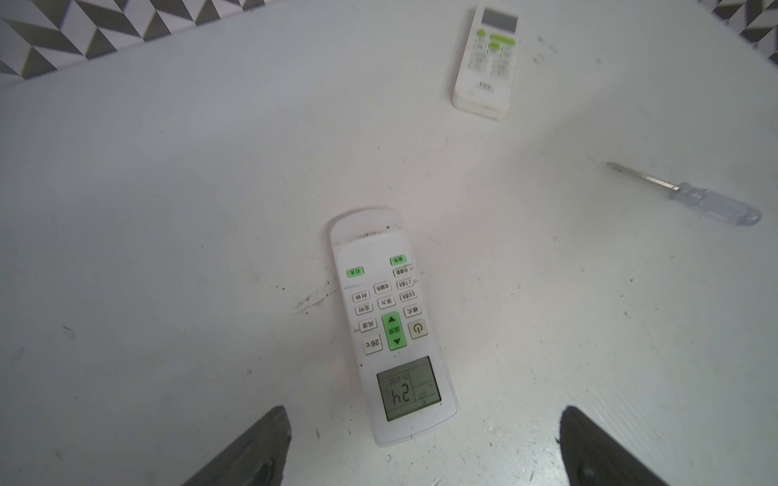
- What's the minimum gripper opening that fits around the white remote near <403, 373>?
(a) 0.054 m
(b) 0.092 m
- a
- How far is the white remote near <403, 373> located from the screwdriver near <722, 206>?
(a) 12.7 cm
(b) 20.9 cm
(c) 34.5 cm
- c
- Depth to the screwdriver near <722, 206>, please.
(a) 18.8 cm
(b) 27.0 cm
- b
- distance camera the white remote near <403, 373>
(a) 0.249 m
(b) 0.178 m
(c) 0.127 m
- b
